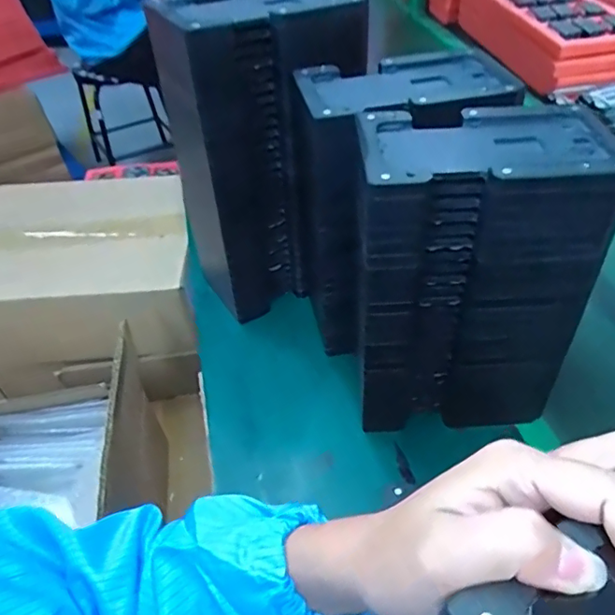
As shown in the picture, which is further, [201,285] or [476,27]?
[476,27]

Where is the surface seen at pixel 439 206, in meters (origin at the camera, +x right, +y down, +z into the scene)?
(0.096, -0.073, 0.391)

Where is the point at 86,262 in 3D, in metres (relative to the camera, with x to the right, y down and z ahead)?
(-0.345, -0.070, 0.874)

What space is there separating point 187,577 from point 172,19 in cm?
50.4

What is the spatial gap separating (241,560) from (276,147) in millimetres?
457

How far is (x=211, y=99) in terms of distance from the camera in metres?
0.521

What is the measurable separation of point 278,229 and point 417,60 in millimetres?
245

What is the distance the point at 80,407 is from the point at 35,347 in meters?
0.256

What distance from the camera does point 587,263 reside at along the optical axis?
40.7cm

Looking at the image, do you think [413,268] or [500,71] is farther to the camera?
[500,71]

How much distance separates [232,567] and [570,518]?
151 mm

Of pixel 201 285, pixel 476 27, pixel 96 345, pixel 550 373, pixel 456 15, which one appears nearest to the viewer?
pixel 550 373

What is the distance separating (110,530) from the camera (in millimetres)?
351

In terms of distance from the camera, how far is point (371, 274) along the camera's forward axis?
41.5cm

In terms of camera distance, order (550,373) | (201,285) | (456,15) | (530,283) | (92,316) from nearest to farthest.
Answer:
(530,283)
(550,373)
(201,285)
(92,316)
(456,15)

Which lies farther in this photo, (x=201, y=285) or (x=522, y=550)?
(x=201, y=285)

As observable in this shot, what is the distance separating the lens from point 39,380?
899 millimetres

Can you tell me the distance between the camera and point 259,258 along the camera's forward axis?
68.5 cm

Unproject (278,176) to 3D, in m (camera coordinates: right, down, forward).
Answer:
(-0.032, -0.150, 0.630)

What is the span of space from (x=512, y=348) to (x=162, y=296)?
0.523 metres

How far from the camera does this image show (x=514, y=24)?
4.061 feet

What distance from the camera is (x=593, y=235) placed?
1.277 feet

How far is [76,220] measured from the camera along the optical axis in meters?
0.932
